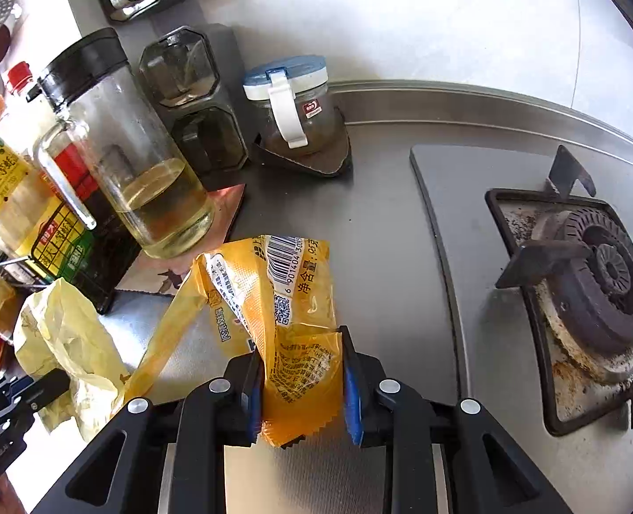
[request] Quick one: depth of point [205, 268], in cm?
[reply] 11.5 cm
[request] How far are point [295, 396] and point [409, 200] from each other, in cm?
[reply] 18.7 cm
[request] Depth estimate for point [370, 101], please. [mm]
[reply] 298 mm
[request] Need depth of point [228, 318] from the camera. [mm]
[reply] 116 mm
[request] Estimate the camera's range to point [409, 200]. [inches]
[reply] 8.7 in
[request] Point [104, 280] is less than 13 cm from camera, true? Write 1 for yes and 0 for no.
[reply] 0
